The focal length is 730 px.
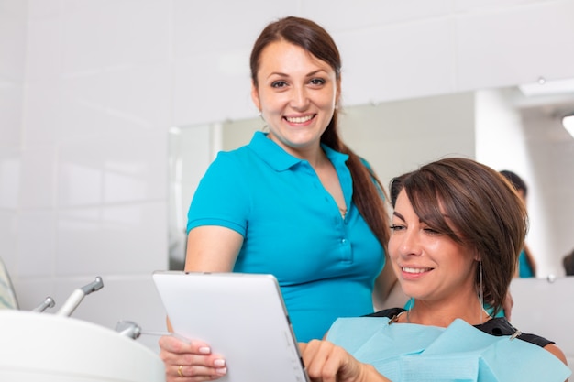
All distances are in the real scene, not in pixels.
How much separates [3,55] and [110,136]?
548 millimetres

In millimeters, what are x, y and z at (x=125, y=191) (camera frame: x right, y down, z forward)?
(-548, 0, 2486)

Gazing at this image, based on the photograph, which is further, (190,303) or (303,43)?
(303,43)

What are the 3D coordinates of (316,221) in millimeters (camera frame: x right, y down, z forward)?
(64, 65, 1573)

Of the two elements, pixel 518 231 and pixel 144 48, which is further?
pixel 144 48

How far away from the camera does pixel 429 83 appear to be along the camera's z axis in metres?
2.03

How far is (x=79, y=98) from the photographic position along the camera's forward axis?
263 cm

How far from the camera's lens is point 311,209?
5.20 ft

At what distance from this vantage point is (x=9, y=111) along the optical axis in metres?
2.69

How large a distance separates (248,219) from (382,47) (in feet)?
2.77

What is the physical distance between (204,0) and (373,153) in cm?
81

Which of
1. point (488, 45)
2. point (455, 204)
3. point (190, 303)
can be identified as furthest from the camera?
point (488, 45)

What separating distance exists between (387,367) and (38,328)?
2.46 ft

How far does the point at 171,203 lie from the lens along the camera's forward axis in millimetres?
2375

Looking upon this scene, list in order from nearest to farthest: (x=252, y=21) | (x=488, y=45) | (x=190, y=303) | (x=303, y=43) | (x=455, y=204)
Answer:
(x=190, y=303)
(x=455, y=204)
(x=303, y=43)
(x=488, y=45)
(x=252, y=21)

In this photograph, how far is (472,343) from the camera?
1270mm

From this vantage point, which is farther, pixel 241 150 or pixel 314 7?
pixel 314 7

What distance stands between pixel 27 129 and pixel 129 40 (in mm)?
539

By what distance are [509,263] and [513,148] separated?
0.57 meters

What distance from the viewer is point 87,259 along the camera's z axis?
8.31ft

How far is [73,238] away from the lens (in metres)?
2.58

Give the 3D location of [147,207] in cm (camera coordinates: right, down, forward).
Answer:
(-46, 5, 244)

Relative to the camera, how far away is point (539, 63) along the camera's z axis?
6.20ft
